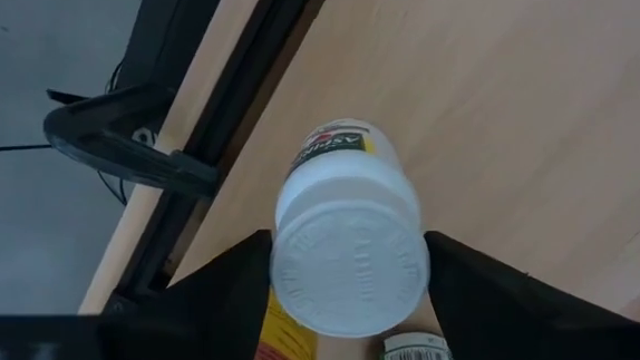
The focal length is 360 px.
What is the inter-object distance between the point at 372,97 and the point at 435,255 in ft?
0.31

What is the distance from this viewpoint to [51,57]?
3.592 ft

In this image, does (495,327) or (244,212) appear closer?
(495,327)

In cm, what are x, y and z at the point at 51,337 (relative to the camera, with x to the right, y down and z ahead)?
(-2.5, 1.5, 3.3)

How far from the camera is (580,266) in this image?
19.3 centimetres

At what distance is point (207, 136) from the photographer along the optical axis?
209 millimetres

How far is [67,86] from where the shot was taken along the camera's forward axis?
1124mm

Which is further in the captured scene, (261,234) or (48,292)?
(48,292)

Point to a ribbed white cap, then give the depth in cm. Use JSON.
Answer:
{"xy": [350, 251], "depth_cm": 9.1}

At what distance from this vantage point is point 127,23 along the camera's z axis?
104.3 centimetres

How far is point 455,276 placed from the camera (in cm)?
8.6

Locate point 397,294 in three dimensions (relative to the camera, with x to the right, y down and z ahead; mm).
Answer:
(21, 30, 95)

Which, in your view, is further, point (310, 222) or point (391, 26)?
point (391, 26)

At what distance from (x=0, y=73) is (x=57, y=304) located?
0.90 meters

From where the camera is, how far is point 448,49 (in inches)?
6.27

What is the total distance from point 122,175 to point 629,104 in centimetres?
25.3

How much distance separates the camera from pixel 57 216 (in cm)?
129.1

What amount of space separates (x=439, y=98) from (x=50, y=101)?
1.35 meters
